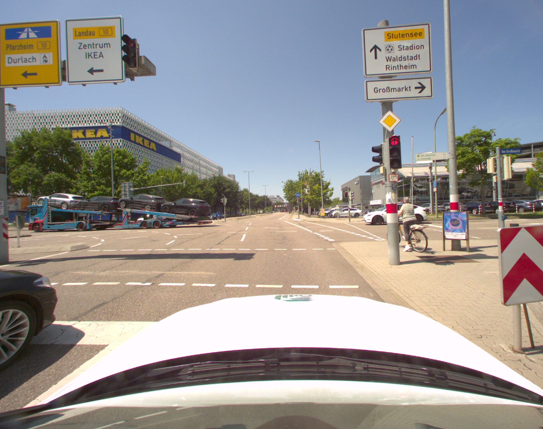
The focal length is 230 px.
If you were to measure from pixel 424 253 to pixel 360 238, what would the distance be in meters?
3.88

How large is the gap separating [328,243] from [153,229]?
1958cm

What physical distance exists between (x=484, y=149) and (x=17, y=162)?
72.4m

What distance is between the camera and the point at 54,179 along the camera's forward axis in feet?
147

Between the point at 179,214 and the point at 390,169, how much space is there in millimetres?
44428

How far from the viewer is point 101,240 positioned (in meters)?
14.2

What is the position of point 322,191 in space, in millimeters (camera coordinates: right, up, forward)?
(6795, 2916, 29646)

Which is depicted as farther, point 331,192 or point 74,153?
point 74,153

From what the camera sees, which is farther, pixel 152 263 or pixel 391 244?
pixel 391 244

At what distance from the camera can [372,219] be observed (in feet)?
57.5

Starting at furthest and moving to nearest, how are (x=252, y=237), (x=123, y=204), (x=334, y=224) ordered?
1. (x=123, y=204)
2. (x=334, y=224)
3. (x=252, y=237)

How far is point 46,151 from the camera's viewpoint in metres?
45.8

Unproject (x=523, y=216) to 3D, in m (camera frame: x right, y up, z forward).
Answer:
(20.94, -0.20, 17.45)

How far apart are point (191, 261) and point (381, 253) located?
5.73 metres

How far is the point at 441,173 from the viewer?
131ft

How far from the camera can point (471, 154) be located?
17294 mm

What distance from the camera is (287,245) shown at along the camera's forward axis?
30.7 ft

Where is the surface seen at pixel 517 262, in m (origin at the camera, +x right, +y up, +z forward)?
(6.16, -1.20, 5.31)

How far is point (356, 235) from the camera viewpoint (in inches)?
461

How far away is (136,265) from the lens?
6.79 m

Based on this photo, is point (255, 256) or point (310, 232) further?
point (310, 232)

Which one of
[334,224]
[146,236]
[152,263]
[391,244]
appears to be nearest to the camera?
[152,263]

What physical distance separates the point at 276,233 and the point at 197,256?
6.66 meters
